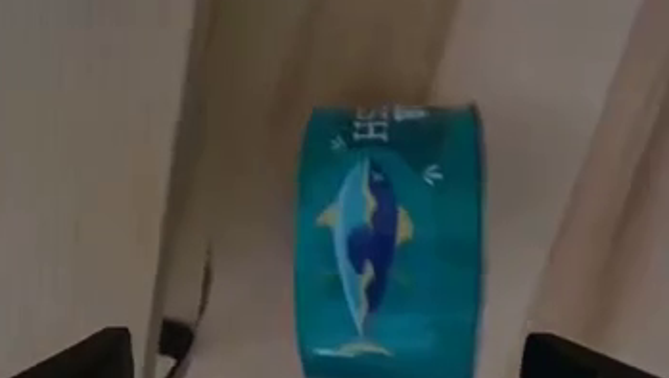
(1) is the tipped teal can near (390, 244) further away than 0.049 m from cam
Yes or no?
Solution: Yes
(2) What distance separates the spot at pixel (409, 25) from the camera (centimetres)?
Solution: 16.3 cm
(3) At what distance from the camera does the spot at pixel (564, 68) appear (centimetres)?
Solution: 16.4 cm
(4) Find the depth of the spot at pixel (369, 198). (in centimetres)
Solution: 11.1 cm
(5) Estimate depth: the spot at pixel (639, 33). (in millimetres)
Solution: 162 mm
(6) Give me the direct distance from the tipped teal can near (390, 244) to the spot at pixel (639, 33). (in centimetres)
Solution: 9.5 cm
